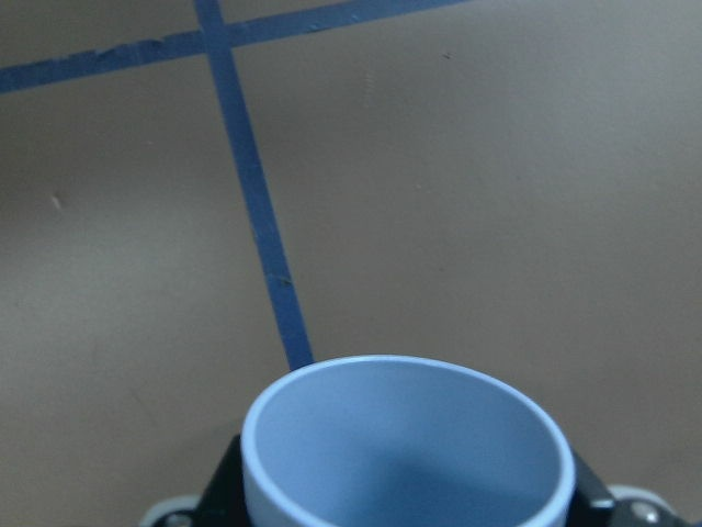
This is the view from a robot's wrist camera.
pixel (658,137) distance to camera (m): 0.221
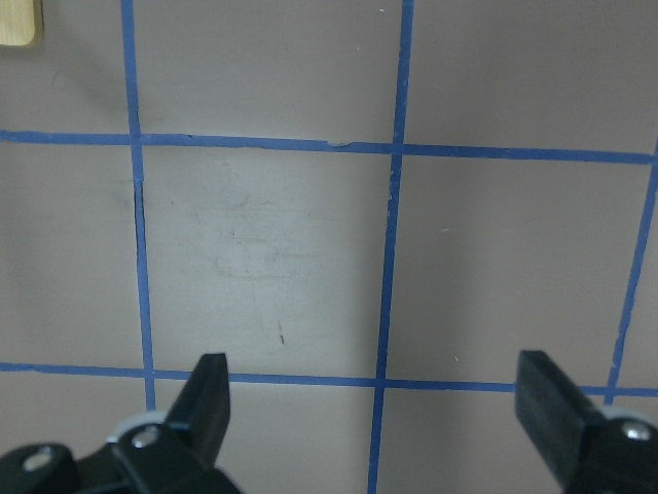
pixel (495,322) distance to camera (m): 0.480
